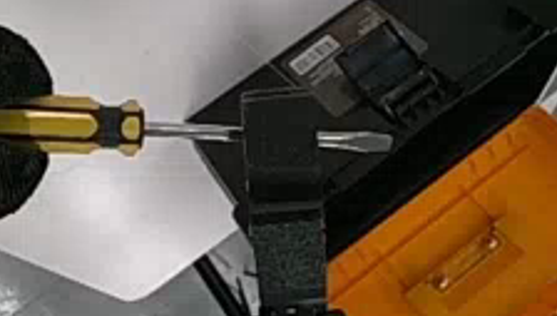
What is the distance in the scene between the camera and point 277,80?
498 mm

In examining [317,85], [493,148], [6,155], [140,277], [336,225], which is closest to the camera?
[6,155]

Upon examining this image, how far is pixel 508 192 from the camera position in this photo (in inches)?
25.08

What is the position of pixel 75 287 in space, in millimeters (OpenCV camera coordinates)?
(-841, 537, 2192)

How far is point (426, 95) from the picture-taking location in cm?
45.9

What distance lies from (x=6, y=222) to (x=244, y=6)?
0.901 feet

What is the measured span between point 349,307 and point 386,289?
0.045m

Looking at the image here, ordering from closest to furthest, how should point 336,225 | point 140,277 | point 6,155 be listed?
1. point 6,155
2. point 336,225
3. point 140,277

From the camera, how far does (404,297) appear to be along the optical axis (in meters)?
0.604

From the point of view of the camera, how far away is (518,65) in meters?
0.600

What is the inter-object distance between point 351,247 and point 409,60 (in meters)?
0.244

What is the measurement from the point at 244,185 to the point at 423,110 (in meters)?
0.160

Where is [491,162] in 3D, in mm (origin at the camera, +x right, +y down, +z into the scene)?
(242, 4, 652)

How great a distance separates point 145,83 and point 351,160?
0.177m

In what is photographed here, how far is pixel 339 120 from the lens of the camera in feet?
1.526

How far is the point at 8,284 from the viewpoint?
1.879m

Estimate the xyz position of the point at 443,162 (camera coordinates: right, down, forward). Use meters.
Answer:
(0.179, 0.004, 0.618)

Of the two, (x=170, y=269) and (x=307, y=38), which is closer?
(x=307, y=38)

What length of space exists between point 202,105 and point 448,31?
230mm

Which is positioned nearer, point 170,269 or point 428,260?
point 428,260

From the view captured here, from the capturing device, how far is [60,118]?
0.579ft

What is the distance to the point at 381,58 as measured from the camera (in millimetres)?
471

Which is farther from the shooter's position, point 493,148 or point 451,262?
point 493,148
